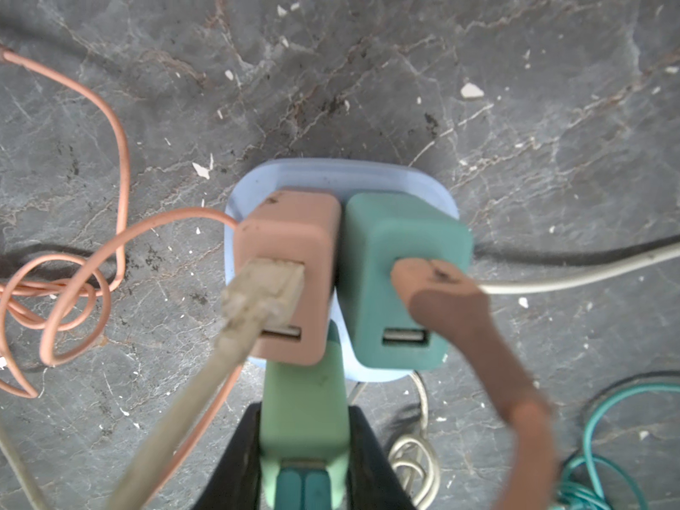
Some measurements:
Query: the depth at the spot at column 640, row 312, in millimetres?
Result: 170
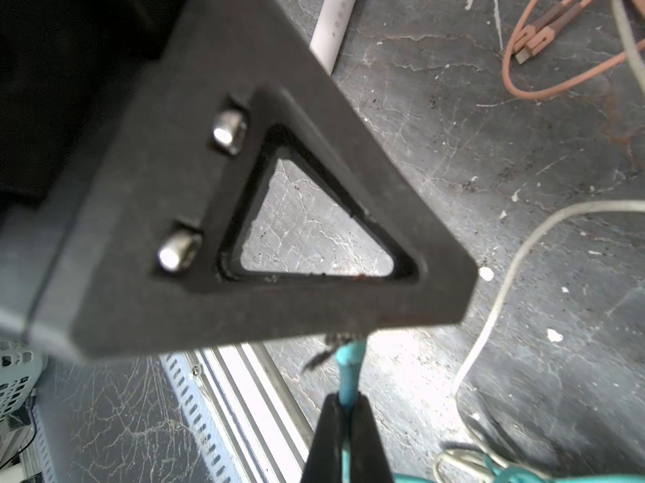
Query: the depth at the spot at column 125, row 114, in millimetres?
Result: 47
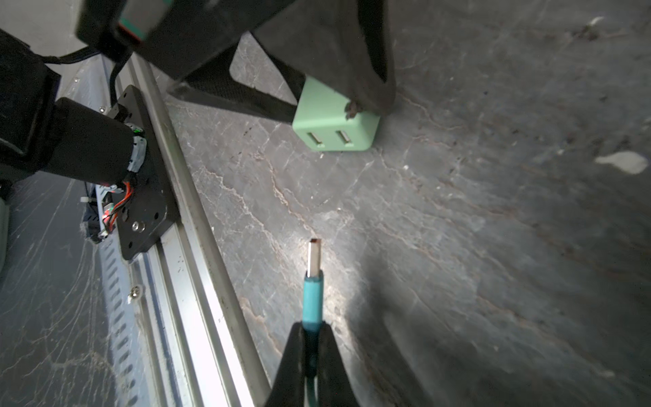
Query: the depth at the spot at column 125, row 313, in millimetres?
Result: 203
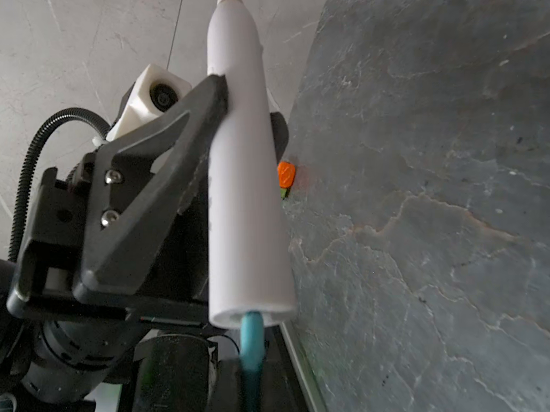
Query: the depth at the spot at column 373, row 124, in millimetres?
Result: 303
